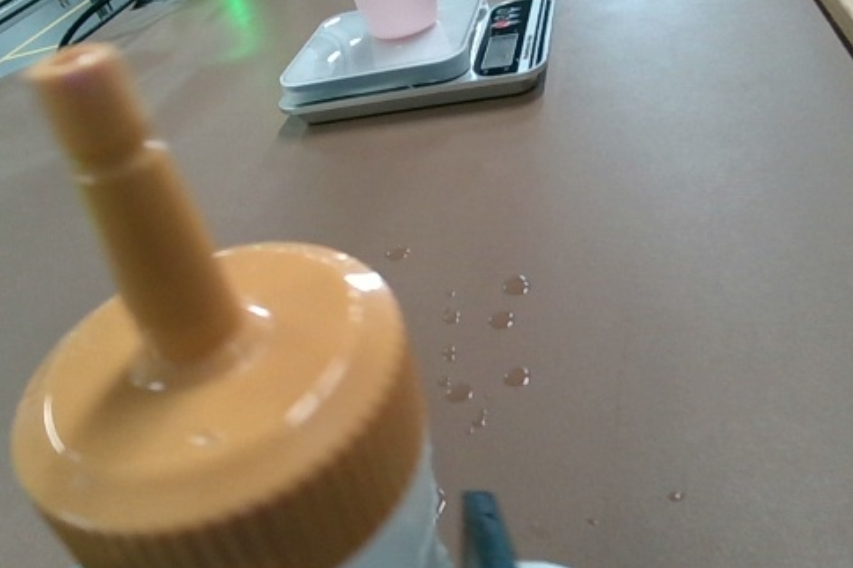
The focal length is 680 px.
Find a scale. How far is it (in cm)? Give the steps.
Pixel: (482, 52)
Edges: (284, 72), (551, 33)
Apparent size = √((551 - 284)² + (72 - 33)²) = 270 px
Actual size ≈ 20.2 cm
Depth = focal length × actual size / apparent size = 680 × 20.2 / 270 = 50.9 cm
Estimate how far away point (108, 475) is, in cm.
7.1
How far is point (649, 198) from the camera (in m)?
0.35
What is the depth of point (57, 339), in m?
0.40
